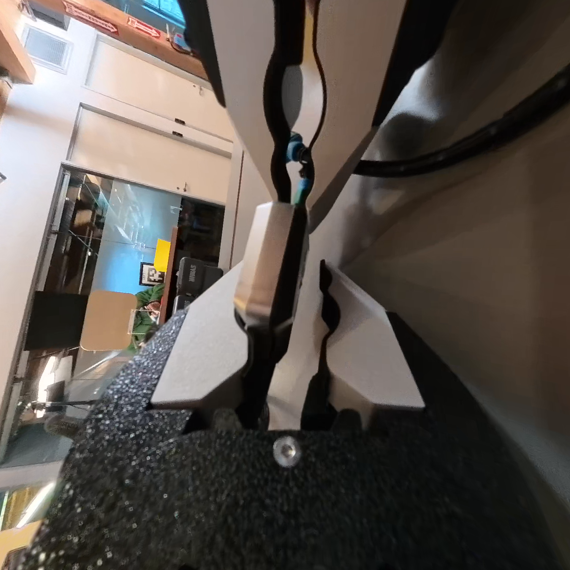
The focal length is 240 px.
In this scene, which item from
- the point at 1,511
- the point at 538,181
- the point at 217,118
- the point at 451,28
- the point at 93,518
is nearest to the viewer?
the point at 93,518

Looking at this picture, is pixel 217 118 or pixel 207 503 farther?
pixel 217 118

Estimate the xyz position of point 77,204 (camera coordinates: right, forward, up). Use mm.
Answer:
(-2859, 3293, 1110)

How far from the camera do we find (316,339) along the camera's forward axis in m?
0.159

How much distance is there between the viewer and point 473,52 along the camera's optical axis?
0.294 feet

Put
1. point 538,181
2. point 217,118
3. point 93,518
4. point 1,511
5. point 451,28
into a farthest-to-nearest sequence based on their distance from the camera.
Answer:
point 217,118 > point 1,511 > point 451,28 > point 538,181 > point 93,518

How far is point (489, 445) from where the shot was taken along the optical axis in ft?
0.179

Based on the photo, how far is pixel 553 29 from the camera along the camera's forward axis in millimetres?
69

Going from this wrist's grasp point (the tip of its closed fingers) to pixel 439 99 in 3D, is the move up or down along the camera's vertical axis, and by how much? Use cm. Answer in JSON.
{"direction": "up", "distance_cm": 6.2}

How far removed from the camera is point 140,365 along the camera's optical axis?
0.072m

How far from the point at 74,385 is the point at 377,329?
4258 millimetres

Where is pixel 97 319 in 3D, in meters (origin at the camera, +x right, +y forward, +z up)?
(-1.076, 1.371, -0.198)

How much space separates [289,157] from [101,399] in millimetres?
143

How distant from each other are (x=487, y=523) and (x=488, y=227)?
7.6 cm

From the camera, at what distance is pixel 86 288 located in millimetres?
3235

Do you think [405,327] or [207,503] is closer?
[207,503]

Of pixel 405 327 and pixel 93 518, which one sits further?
pixel 405 327

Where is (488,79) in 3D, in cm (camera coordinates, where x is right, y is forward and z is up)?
(7.1, 8.4, 7.2)

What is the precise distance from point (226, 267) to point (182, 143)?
4.455 meters

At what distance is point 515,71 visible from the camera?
0.076 meters

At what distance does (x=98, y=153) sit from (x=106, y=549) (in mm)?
4729

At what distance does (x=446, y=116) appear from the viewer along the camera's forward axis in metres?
0.095

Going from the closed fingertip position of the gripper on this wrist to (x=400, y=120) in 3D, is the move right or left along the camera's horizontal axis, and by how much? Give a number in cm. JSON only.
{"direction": "right", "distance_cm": 5.7}

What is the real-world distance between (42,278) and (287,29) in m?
4.272

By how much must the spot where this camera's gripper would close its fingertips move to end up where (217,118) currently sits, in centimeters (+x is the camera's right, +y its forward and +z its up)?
(-120.5, 411.4, 295.8)

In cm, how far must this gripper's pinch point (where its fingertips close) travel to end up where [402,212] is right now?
7.1

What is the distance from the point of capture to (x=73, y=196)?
3.286m
